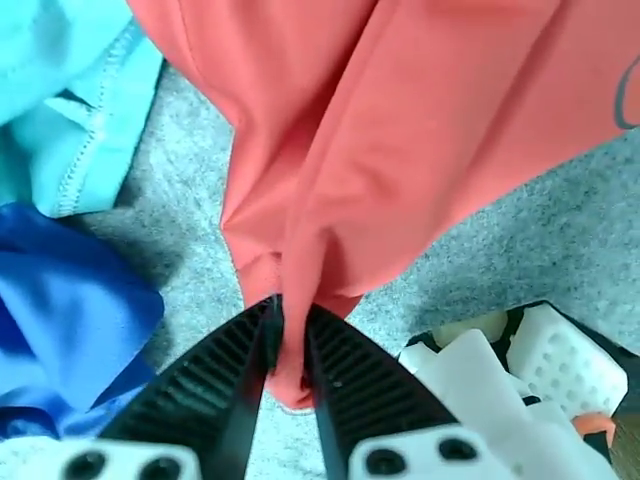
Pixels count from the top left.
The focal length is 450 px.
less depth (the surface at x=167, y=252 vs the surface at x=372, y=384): The surface at x=372, y=384
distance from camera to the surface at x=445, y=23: 13.9 cm
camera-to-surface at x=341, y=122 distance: 14.7 cm
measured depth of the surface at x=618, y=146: 16.9 cm
